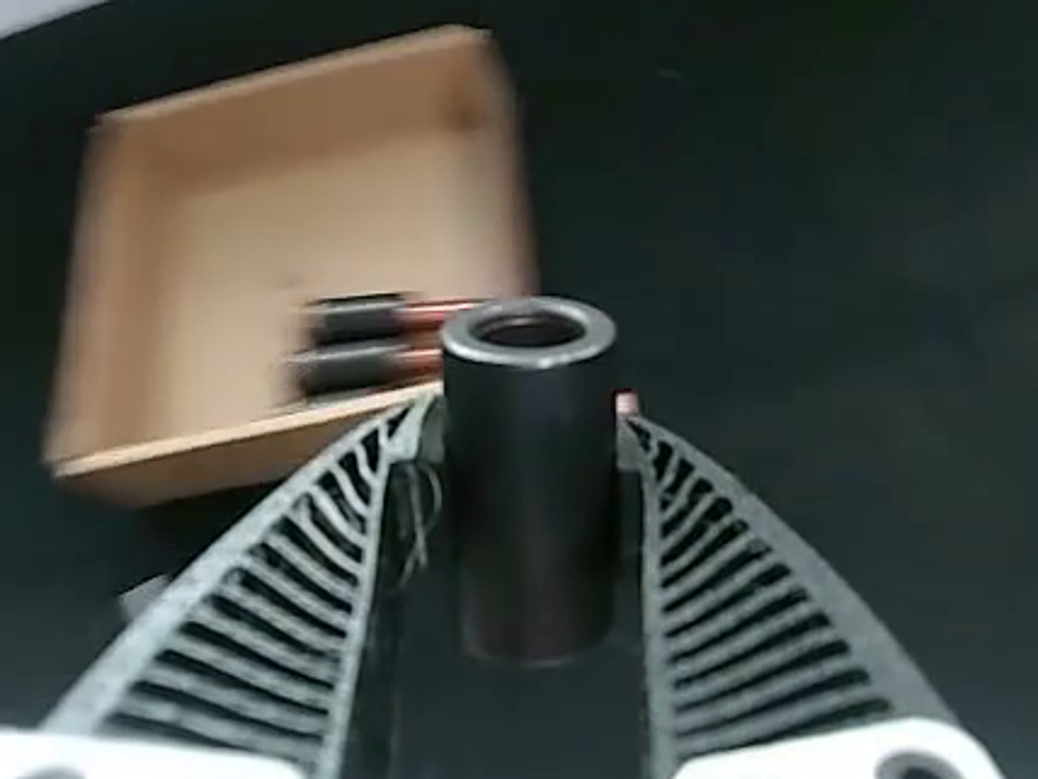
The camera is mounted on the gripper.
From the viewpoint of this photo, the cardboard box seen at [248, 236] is 47 centimeters away.
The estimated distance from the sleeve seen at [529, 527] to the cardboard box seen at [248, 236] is 37 centimeters.
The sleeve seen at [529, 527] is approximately 2 centimeters in width.
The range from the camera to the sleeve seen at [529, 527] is 12 centimeters.
